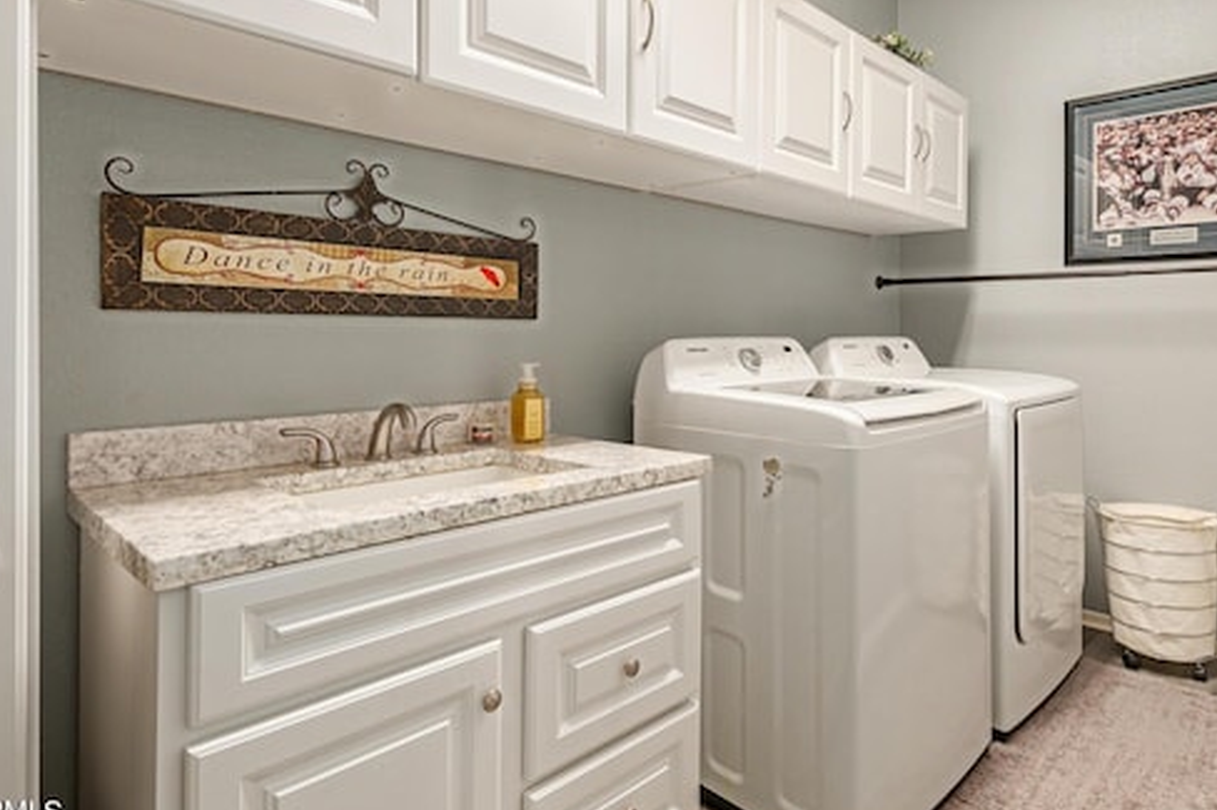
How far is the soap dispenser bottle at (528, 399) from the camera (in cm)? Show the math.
Endpoints: (528, 362), (528, 446)
Real span ≈ 19.3 cm
Apparent span = 446 - 362 = 84 px
Focal length ≈ 740 px
Depth = focal length · real span / apparent span = 740 · 19.3 / 84 = 170.0 cm
